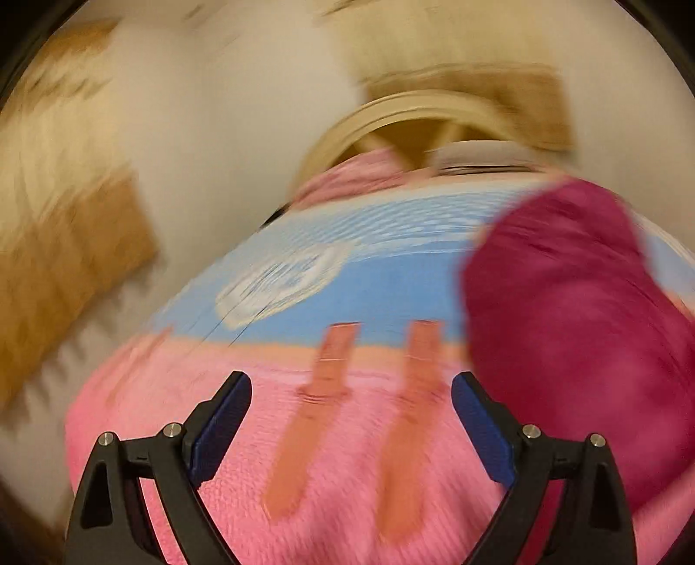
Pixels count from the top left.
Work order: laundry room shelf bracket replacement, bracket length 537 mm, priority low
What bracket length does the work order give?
The work order gives a bracket length of 537 mm.
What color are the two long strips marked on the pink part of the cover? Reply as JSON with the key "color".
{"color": "orange"}
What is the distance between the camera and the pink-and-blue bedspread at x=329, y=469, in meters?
0.197 metres from the camera.
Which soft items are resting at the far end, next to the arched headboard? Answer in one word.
Pillows
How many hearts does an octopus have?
An octopus has three hearts.
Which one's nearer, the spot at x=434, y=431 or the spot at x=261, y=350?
The spot at x=434, y=431, it seems.
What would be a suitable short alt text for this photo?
A gripper faces a bed with a colorful cover and a magenta cloth on the right.
